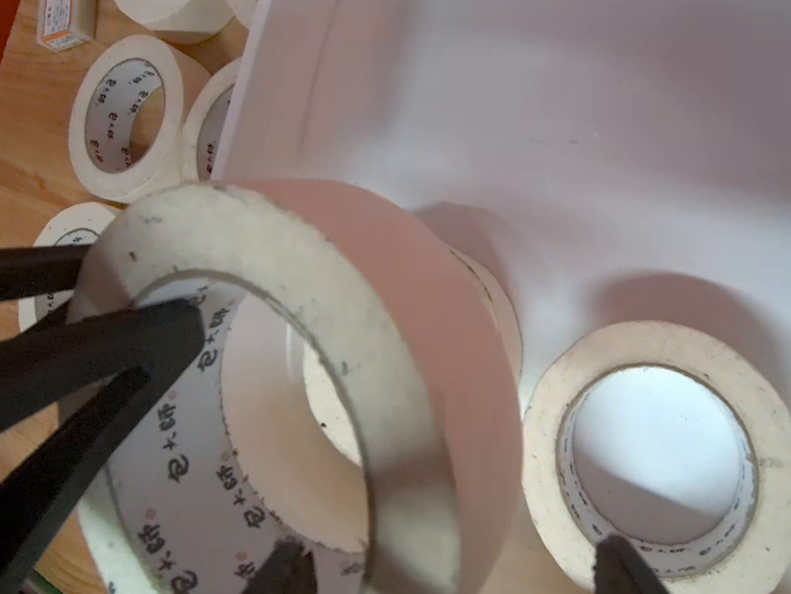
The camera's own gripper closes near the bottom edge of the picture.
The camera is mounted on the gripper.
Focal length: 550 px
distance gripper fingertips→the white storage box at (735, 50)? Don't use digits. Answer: twenty-eight centimetres
